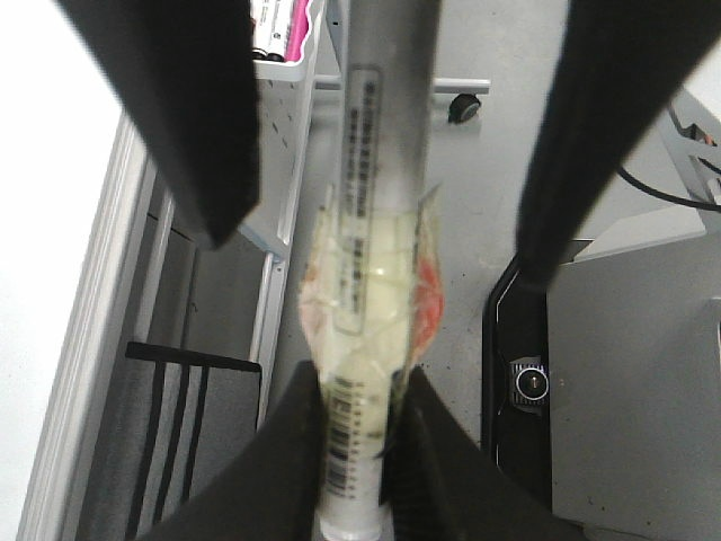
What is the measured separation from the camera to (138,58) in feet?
0.23

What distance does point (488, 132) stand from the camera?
1.19 meters

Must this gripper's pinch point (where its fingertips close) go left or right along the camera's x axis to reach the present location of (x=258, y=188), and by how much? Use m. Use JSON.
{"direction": "left", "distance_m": 0.018}

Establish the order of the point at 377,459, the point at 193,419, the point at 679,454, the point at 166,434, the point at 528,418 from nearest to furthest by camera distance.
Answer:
the point at 377,459 < the point at 166,434 < the point at 193,419 < the point at 679,454 < the point at 528,418

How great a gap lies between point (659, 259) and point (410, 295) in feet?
1.97

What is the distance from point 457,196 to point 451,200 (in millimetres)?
16

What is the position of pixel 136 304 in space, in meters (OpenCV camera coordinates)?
(-0.161, 0.041, 0.401)

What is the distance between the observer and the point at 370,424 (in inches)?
3.62

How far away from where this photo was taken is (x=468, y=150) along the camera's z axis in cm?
118.6

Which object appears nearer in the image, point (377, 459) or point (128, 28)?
point (128, 28)

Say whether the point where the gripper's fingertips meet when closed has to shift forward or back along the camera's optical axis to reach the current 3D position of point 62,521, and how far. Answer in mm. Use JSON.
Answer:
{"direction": "forward", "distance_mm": 156}

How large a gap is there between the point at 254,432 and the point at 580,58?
0.65 m

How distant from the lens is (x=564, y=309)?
32.04 inches

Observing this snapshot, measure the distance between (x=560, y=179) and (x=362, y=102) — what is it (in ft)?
0.09

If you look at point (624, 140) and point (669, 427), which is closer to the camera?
point (624, 140)

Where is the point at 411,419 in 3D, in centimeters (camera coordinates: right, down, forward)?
(0.8, 2.8, 9.0)

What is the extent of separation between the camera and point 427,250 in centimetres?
8.9

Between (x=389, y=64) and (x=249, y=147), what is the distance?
0.03m

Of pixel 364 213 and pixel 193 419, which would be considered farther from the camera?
pixel 193 419

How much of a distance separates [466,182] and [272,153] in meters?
0.60

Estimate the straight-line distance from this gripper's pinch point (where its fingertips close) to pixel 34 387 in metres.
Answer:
0.22

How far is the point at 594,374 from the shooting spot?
0.71m

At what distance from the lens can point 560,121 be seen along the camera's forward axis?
0.07m

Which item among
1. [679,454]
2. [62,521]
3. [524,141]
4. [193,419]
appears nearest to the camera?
[62,521]

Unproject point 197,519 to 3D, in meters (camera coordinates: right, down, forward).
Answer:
(-0.018, 0.030, 0.063)

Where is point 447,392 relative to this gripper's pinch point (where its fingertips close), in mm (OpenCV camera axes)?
(164, 240, 935)

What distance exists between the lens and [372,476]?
0.313 ft
